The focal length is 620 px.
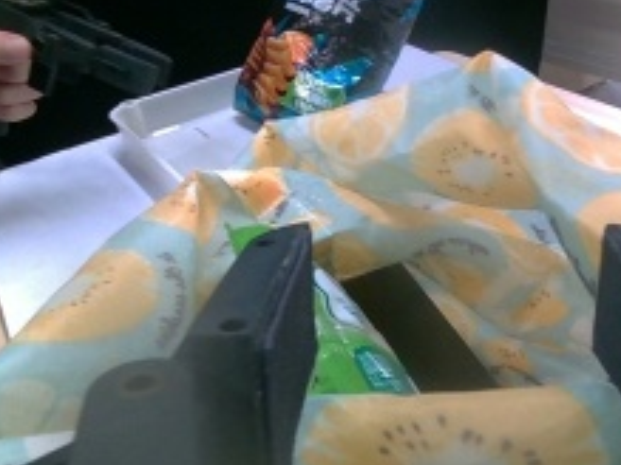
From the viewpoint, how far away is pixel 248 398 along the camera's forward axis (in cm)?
7.5

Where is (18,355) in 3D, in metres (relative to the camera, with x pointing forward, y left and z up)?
(0.137, 0.059, -0.026)

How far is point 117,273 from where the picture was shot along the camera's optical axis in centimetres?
17.1

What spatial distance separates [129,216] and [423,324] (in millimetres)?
314

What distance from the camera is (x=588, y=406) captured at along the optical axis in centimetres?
10.0

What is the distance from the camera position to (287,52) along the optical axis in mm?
536

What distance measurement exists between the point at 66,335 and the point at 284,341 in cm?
8.0

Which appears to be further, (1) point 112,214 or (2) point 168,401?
(1) point 112,214

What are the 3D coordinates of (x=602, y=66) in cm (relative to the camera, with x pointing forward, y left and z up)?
(163.1, -82.1, 46.8)

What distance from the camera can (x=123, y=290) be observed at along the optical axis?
0.167 metres

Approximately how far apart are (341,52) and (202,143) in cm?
16.3

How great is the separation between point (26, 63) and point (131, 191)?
128mm

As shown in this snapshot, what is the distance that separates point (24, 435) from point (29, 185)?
0.504 meters

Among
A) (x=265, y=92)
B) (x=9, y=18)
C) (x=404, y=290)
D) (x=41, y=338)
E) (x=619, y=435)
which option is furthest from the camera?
(x=265, y=92)

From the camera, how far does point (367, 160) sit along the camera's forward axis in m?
0.252

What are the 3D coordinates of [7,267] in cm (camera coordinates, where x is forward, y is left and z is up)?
(48.0, 21.5, -2.6)

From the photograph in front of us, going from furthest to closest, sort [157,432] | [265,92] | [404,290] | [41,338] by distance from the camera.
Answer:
[265,92] > [404,290] > [41,338] > [157,432]

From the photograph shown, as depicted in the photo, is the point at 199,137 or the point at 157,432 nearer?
the point at 157,432

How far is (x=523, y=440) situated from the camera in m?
0.098

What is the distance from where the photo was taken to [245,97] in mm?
590

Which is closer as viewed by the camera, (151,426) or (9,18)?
(151,426)

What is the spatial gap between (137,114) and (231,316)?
0.571 meters

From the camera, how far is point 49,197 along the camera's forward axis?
1.844 ft
